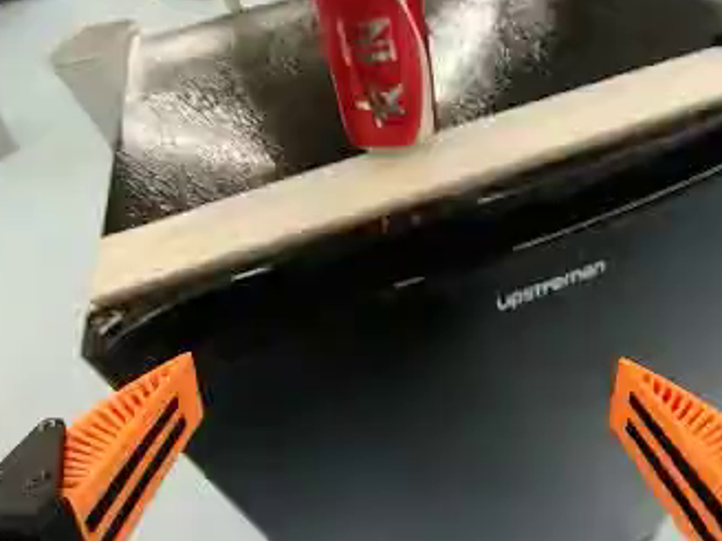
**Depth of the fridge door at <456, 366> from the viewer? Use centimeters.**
33.2

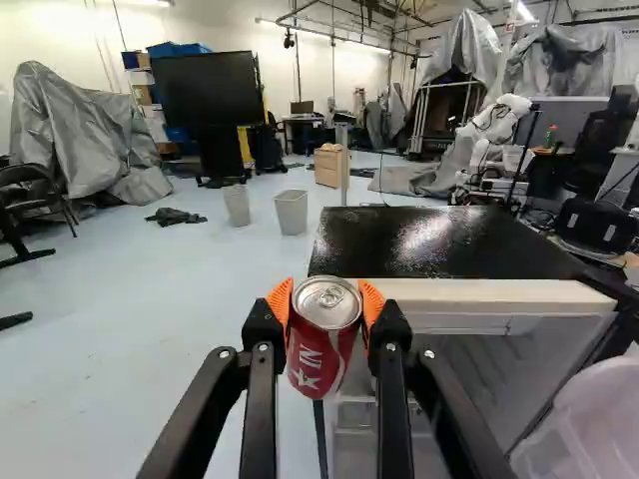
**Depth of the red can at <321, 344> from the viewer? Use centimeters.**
17.5

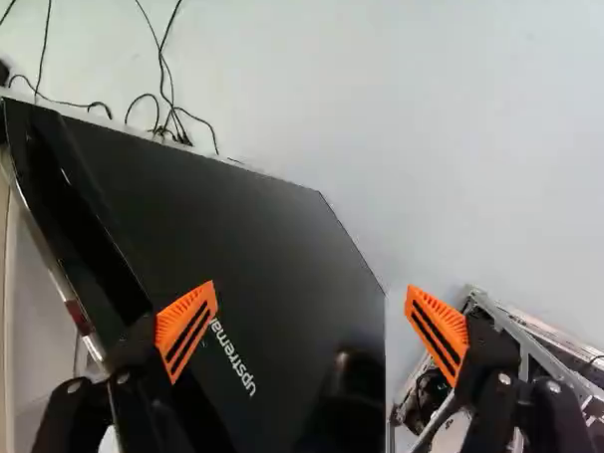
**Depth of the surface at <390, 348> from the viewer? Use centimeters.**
84.1

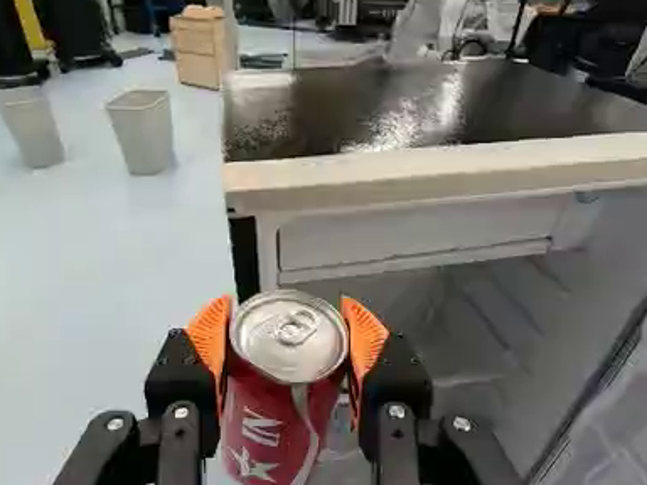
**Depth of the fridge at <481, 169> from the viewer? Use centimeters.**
32.1

